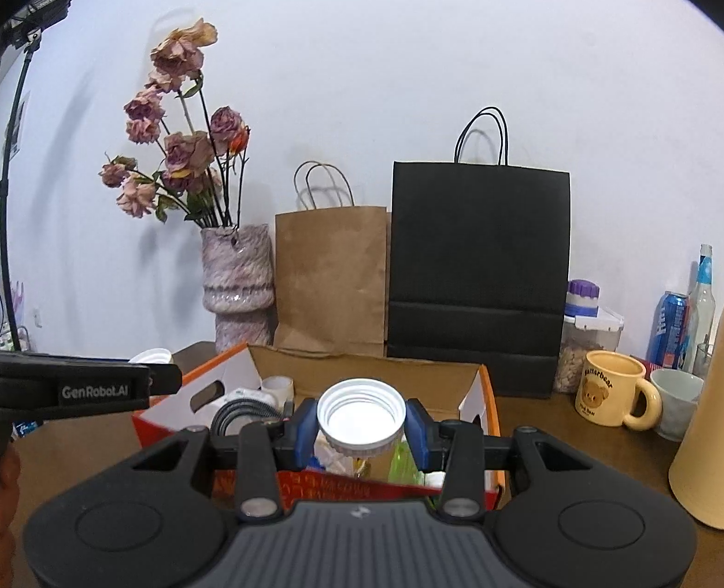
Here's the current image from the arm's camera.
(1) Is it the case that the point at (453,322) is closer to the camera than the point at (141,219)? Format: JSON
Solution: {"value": true}
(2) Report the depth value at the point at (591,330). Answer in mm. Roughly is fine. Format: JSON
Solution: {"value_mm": 418}
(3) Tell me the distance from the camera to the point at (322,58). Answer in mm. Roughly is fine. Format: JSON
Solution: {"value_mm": 558}
